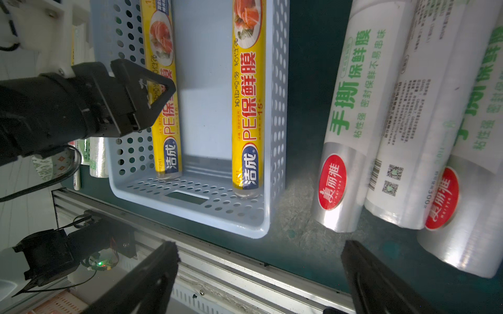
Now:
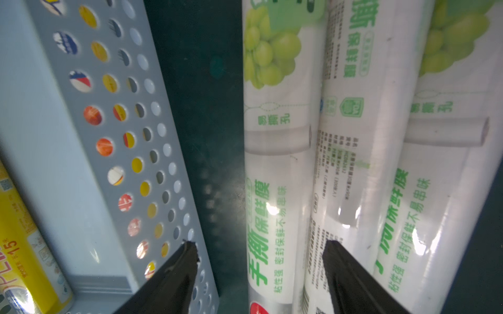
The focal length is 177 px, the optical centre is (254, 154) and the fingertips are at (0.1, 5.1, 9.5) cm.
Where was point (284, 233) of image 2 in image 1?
[374, 75]
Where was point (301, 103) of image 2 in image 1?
out of view
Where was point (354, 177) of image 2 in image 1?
[451, 15]
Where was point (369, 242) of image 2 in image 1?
[458, 84]
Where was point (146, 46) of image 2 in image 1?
out of view
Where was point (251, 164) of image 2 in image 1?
[354, 23]
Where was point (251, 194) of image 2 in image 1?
[350, 48]
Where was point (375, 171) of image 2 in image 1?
[474, 7]
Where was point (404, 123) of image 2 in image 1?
out of view
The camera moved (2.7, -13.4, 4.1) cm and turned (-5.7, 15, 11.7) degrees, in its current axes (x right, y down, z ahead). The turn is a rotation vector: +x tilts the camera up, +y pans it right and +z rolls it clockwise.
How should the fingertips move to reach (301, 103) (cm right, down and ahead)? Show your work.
In image 1: out of view, so can't triangulate
Depth by eye ≈ 9.4 cm
Right of the camera ≈ 2.5 cm
Down from the camera ≈ -2.5 cm
From the fingertips = (right, down, depth) - fingertips = (2.5, -2.5, 9.4) - (0.1, 5.1, 9.5) = (2.4, -7.6, -0.1) cm
Between the fingers? no
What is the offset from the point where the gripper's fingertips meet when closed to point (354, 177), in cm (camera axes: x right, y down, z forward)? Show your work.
In image 1: (451, 15)
Lens distortion: small
Without the rotation = (451, 15) rotated by (5.7, -15, -11.7) degrees = (353, -13)
Shift in y = -13 - 177 = -190 px
Pixels from centre = -13 - 154 = -167 px
Depth = (focal length × move down - pixels from centre × move ahead) / shift = (177 × (-13.4) - (-167) × 4.1) / (-190) = (-2371.8 - (-684.7)) / (-190) = -1687.1 / (-190) = 8.9 cm
Right of the camera = (x - centre x) × depth / focal length = (354 - 254) × 8.9 / 177 = 5.0 cm
Down from the camera = (y - centre y) × depth / focal length = (177 - 154) × 8.9 / 177 = 1.2 cm
From the fingertips = (right, down, depth) - fingertips = (5.0, 1.2, 8.9) - (0.1, 5.1, 9.5) = (4.9, -3.9, -0.6) cm
Between the fingers? no
